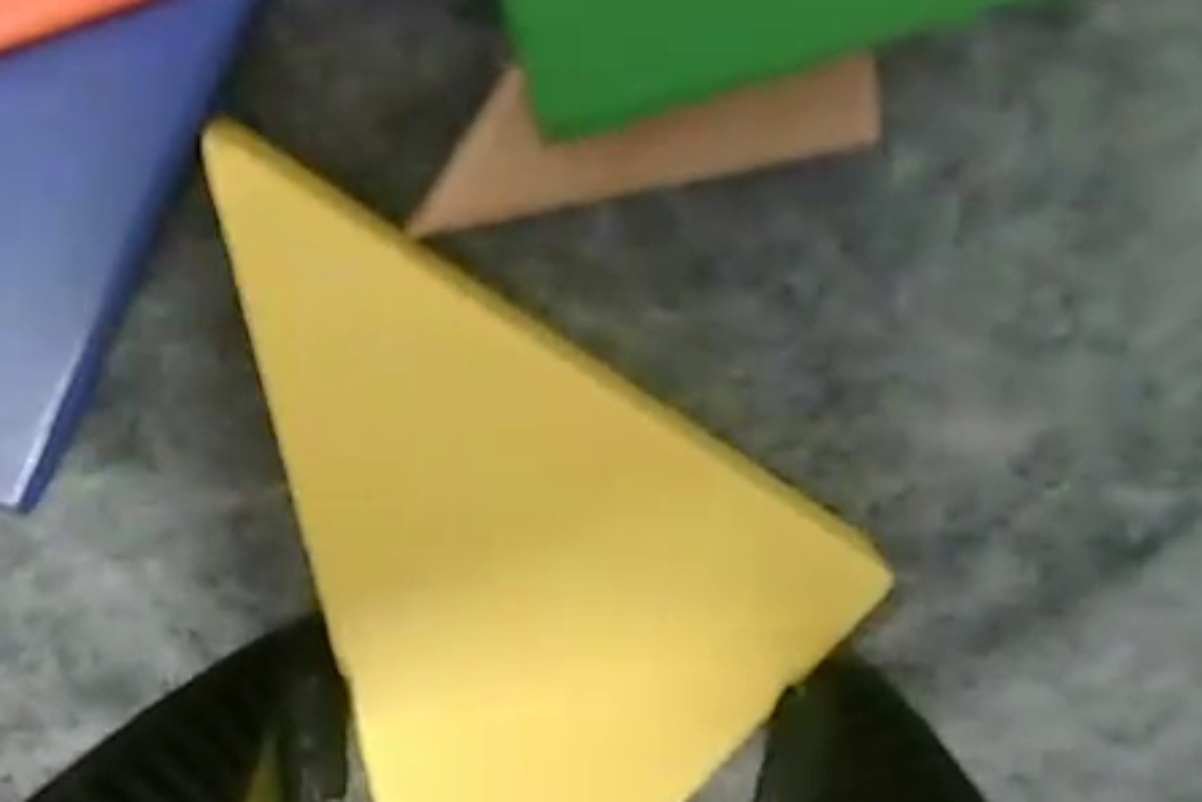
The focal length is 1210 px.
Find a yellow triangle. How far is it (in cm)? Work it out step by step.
Pixel: (573, 592)
Edges: (316, 587), (758, 469)
Size in the image = √((758 - 316)² + (587 - 469)²) = 457 px
Real size ≈ 3.9 cm
Distance from the camera = focal length × real size / size in the image = 1210 × 3.9 / 457 = 10.3 cm
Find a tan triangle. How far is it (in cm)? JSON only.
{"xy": [506, 174], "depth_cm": 8.9}
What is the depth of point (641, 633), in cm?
10.9
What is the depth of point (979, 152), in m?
0.096
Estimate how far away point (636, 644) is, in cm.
10.9
